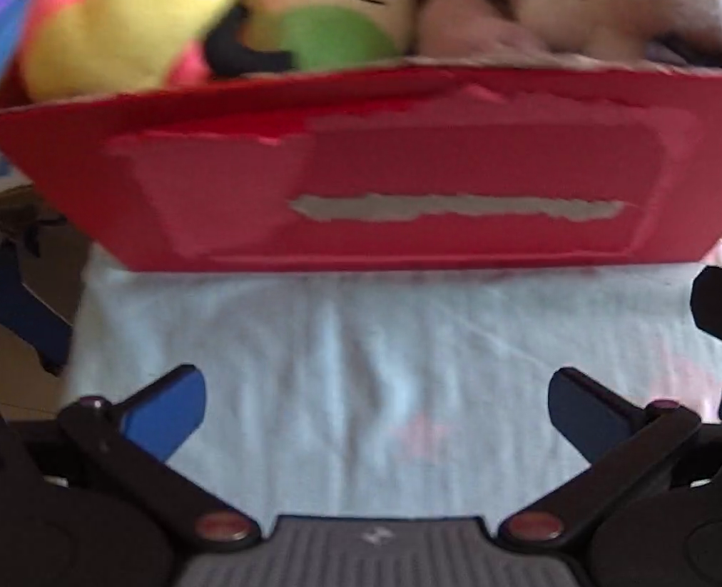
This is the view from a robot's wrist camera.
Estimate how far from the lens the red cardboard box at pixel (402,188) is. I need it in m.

0.172

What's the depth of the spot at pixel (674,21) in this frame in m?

0.127

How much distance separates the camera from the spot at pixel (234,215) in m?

0.193

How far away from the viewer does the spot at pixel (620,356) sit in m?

0.213

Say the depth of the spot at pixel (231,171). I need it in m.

0.166

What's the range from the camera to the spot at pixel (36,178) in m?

0.173

